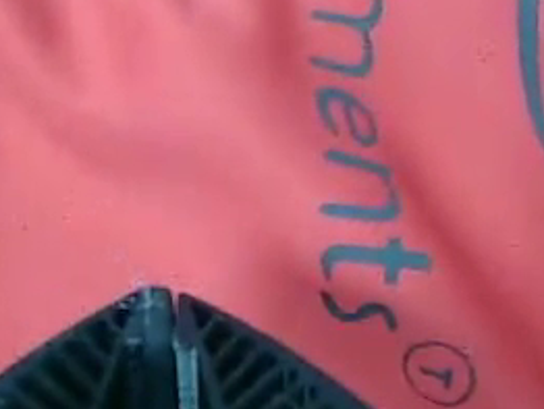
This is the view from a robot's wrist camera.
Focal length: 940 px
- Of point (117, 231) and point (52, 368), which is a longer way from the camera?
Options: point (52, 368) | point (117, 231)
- point (117, 231)
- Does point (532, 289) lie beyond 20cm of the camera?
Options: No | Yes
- No
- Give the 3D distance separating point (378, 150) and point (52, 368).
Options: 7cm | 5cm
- 7cm
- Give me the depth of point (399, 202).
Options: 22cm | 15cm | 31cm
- 15cm
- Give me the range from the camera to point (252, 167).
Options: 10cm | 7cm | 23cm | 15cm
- 15cm
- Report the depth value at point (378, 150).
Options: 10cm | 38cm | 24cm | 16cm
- 16cm
